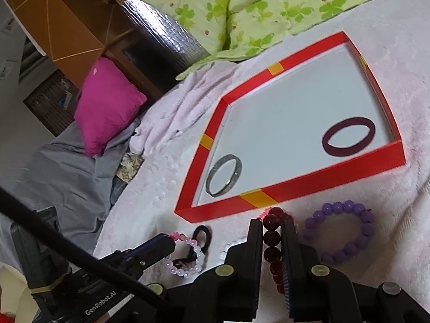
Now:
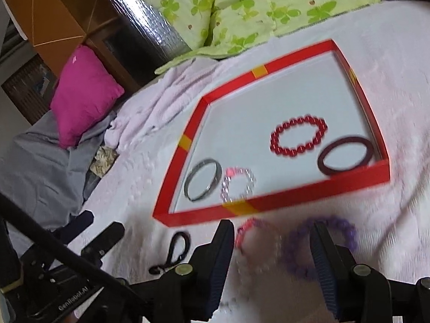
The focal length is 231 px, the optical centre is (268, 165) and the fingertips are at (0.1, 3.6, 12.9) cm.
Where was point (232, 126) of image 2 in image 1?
[251, 123]
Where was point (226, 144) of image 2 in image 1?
[245, 139]
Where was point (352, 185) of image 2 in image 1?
[366, 169]
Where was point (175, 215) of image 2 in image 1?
[196, 211]
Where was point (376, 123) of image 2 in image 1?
[388, 107]
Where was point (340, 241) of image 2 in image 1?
[356, 227]
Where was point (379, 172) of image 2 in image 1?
[393, 153]
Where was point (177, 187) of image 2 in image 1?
[199, 184]
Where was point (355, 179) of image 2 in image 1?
[368, 162]
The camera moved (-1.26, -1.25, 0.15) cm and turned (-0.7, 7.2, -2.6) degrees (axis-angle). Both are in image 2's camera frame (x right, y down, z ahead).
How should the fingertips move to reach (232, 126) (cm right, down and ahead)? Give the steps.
Same point in image 1: (251, 123)
Lens distortion: small
With the camera's turn undone = (251, 123) rotated by (0.7, -7.2, 2.6) degrees = (223, 118)
Shift in x = 223 − 232 = -9 px, too small to triangulate
Estimated depth ≈ 34.2 cm
Right of the camera ≈ -5.5 cm
Down from the camera ≈ -5.8 cm
Offset = (right, down, depth) − fingertips = (-5.5, -5.8, 34.2) − (0.1, 3.6, 12.9) = (-5.6, -9.4, 21.3) cm
Is that point where the fingertips would close? no
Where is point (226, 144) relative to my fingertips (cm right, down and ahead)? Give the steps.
Same point in image 1: (245, 139)
Lens distortion: too large to triangulate
Estimated depth ≈ 32.1 cm
Right of the camera ≈ -6.0 cm
Down from the camera ≈ -3.0 cm
Offset = (right, down, depth) − fingertips = (-6.0, -3.0, 32.1) − (0.1, 3.6, 12.9) = (-6.1, -6.6, 19.2) cm
Is that point where the fingertips would close? no
